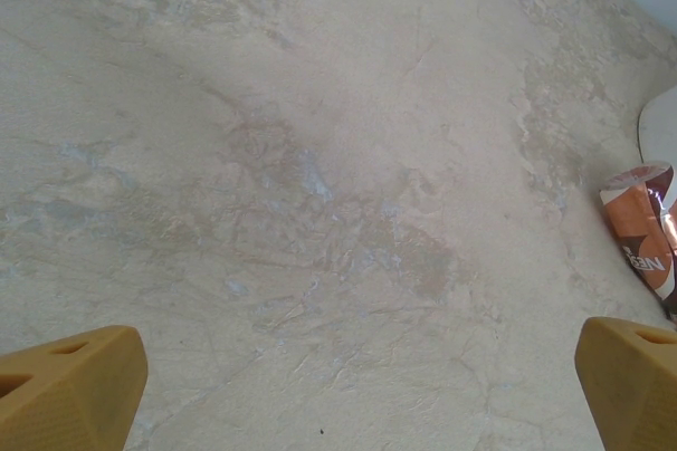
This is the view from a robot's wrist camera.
**How far must the end effector move forward until its tips are level with the crushed copper-coloured bottle at (x=661, y=234)? Answer in a sentence.**
The axial distance from the jaws to the crushed copper-coloured bottle at (x=661, y=234) is 0.217 m.

**Is the crushed copper-coloured bottle at (x=661, y=234) leftward or rightward of the gripper? Answer in a sentence.**
For alignment with the crushed copper-coloured bottle at (x=661, y=234), the direction of travel is right.

